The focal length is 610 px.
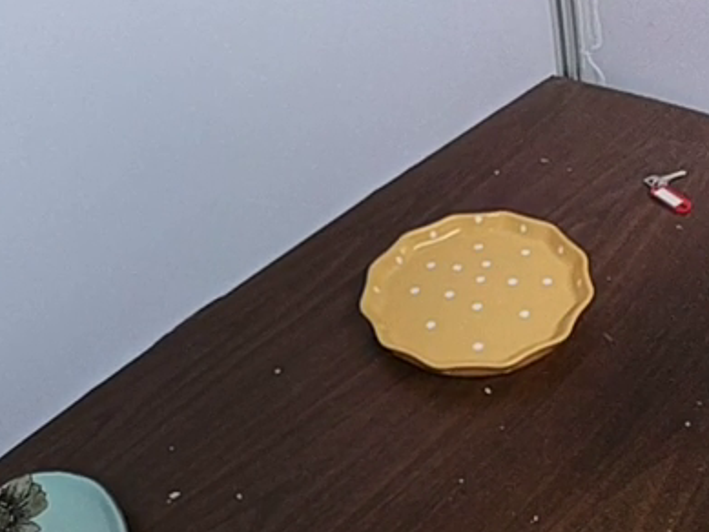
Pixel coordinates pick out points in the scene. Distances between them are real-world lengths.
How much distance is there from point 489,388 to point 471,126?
42.9 cm

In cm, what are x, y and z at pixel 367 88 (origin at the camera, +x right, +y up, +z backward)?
(1.5, 19.5, -65.7)

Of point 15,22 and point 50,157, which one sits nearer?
point 15,22

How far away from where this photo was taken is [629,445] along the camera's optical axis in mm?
379

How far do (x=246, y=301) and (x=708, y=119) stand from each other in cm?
60.2

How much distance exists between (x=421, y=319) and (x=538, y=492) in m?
0.185

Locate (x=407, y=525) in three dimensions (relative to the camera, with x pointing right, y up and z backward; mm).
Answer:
(36, -169, -375)

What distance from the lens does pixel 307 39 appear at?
58.7 centimetres

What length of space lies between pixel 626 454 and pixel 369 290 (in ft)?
0.843

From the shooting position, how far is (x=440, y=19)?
2.261 feet

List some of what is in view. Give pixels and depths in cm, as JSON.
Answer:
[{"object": "loose red-tagged key", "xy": [666, 190], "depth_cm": 58.1}]

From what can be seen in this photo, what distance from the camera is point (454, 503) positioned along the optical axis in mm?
380

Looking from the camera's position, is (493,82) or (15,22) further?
(493,82)

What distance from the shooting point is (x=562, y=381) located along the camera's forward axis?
43.7 cm

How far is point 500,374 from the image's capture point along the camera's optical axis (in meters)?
0.452

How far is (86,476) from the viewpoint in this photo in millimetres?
463

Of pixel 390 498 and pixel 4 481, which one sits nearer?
pixel 390 498

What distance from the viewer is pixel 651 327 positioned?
0.454 m
